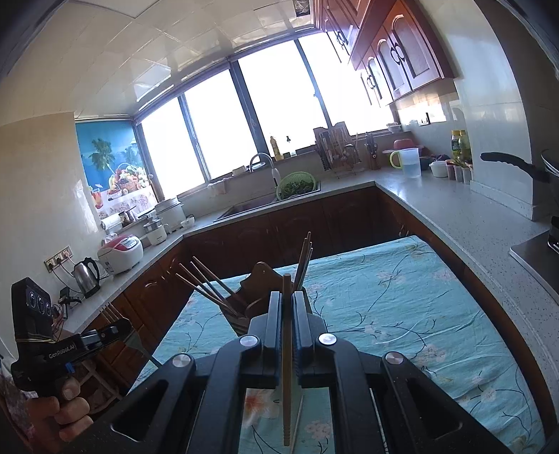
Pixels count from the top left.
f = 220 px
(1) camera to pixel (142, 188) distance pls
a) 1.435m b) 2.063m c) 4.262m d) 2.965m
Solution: b)
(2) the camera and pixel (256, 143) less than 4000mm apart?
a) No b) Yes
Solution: b)
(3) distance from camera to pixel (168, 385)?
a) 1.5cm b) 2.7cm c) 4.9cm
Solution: c)
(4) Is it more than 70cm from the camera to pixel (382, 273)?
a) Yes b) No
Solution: b)
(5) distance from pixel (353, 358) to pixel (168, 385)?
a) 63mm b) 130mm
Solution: a)
